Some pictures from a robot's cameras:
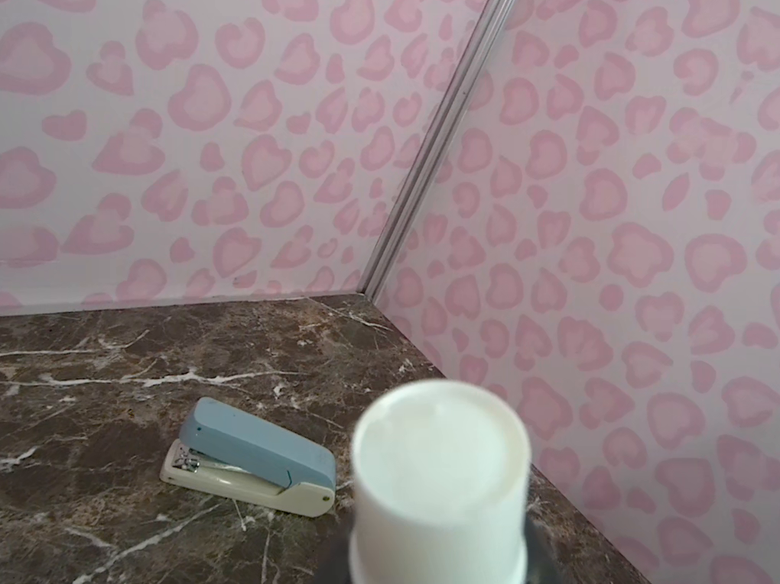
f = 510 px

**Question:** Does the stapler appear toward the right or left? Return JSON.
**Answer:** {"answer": "left"}

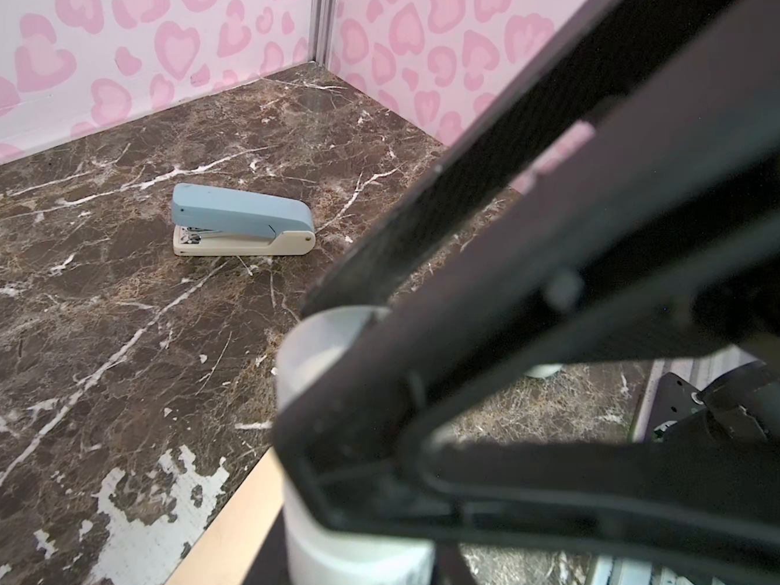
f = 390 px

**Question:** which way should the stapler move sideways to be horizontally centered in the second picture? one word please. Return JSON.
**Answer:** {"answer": "right"}

